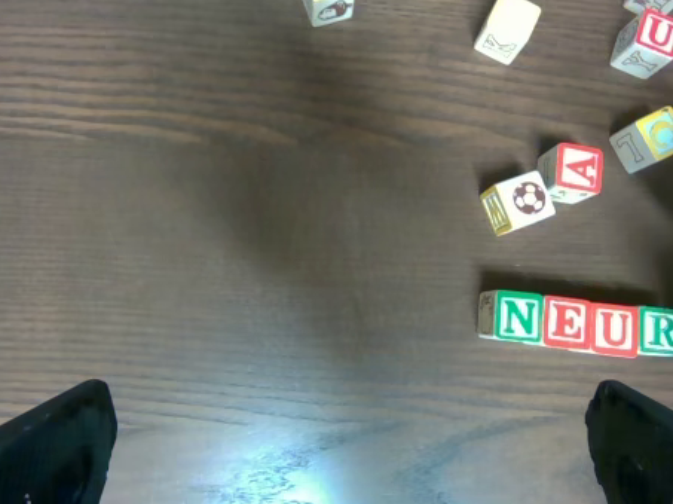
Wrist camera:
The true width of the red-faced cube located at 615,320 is 2.9 centimeters.
